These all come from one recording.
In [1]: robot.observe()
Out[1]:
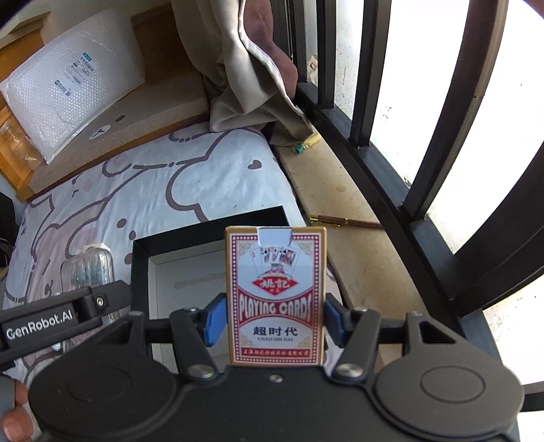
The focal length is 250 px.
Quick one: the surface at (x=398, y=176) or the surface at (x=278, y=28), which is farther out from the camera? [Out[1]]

The surface at (x=278, y=28).

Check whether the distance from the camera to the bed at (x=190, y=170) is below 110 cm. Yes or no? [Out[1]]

Yes.

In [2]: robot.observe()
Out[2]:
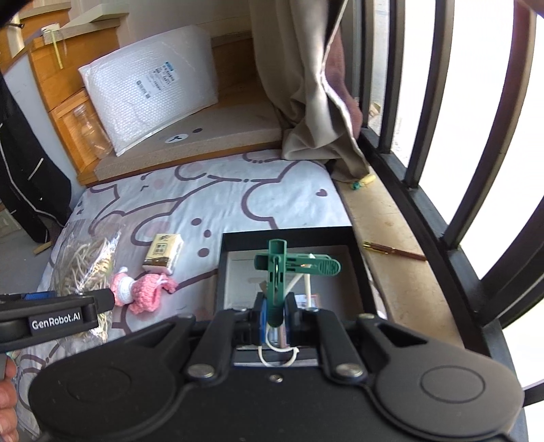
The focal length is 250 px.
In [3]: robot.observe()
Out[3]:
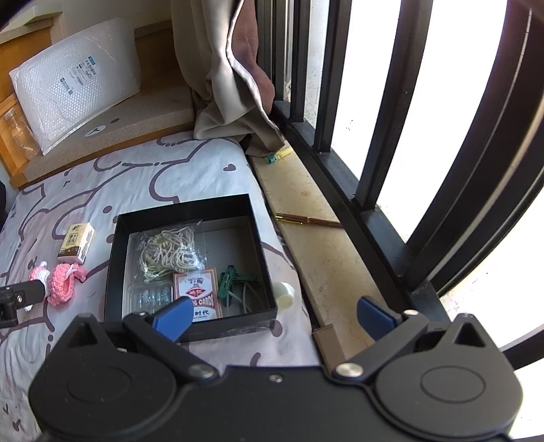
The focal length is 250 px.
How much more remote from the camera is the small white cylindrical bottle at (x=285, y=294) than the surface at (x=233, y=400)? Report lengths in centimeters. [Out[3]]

27.7 cm.

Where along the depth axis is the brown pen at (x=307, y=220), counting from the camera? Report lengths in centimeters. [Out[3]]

47.5 cm.

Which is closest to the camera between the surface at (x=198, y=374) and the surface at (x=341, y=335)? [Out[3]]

The surface at (x=198, y=374).

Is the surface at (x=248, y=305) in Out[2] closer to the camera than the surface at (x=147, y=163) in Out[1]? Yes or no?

Yes.

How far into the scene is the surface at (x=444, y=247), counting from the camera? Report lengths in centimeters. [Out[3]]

20.6 cm.

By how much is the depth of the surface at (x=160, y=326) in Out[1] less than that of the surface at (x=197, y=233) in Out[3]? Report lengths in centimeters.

27.5 cm.

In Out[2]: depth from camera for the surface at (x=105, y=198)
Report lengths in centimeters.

57.7 cm.

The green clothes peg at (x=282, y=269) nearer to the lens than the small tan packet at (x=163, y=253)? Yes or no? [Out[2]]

Yes.

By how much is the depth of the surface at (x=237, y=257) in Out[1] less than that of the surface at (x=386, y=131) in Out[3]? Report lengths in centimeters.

11.6 cm.

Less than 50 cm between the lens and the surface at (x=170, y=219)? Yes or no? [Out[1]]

Yes.

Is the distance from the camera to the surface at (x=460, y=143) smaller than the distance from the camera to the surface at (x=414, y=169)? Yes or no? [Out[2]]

Yes.

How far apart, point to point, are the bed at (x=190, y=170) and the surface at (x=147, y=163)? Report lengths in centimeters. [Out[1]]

11.9 cm.

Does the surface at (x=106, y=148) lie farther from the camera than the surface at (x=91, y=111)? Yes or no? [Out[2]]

Yes.

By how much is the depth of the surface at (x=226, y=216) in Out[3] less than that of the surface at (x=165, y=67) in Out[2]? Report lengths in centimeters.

22.1 cm.

